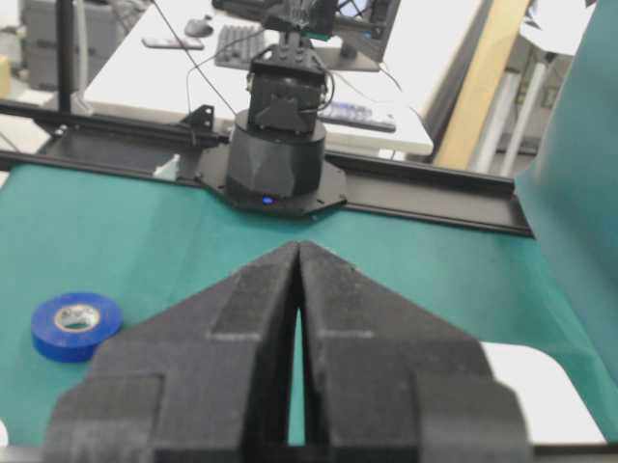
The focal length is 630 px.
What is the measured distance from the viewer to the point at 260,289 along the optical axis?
11.5 centimetres

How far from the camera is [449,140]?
2.25 metres

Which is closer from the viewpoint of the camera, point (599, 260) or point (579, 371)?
point (579, 371)

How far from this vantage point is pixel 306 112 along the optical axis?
0.72 meters

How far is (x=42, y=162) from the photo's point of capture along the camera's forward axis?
771mm

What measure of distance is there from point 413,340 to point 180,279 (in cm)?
55.8

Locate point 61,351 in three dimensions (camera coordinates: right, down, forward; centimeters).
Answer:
(-19.5, 8.9, 50.3)

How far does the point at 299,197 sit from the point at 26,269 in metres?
0.32

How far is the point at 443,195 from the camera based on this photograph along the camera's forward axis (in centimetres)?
89.3

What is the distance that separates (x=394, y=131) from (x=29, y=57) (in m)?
2.02

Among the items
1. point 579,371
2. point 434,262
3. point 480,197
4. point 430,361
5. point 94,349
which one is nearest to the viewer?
point 430,361

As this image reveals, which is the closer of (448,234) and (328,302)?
(328,302)

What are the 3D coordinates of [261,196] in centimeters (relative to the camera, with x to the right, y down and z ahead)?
(-5.2, -5.3, 75.2)

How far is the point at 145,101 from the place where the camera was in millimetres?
1028

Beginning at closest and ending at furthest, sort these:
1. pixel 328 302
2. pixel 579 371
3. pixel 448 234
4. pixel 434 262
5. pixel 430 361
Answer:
pixel 430 361 < pixel 328 302 < pixel 579 371 < pixel 434 262 < pixel 448 234

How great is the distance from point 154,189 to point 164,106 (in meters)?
0.30

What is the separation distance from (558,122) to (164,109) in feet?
1.95

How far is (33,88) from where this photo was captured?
8.618ft

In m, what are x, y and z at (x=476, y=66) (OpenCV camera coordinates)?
(0.582, -0.590, 2.121)

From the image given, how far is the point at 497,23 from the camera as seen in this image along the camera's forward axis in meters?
2.05

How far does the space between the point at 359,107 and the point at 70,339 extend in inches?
32.00

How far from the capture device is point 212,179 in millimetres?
764

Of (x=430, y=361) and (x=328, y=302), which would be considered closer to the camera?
(x=430, y=361)
